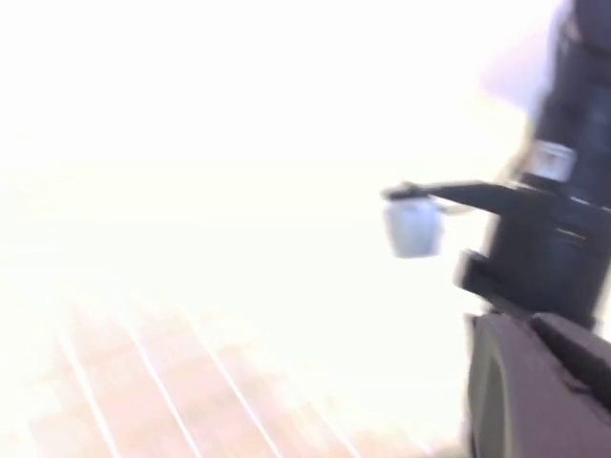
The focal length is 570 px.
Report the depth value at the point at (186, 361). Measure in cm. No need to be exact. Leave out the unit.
48
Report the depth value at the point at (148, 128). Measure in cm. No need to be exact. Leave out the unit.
77
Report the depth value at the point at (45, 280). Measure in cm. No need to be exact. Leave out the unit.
54
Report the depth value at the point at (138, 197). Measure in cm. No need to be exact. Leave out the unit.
68
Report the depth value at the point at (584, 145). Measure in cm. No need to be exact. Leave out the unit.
25
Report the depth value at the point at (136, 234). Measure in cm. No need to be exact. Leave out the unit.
62
